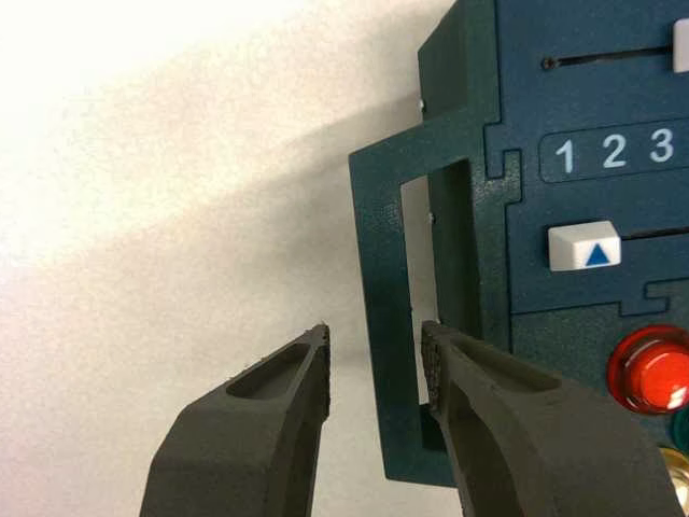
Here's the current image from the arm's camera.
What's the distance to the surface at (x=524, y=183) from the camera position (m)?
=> It's 0.145m away.
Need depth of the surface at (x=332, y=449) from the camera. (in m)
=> 0.263m from the camera.
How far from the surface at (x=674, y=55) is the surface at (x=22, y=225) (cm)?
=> Roughly 28.2cm in a straight line.
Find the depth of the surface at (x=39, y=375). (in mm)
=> 252mm, roughly.
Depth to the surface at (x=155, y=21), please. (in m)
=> 0.215m.
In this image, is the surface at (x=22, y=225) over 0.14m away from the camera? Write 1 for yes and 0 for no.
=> 1
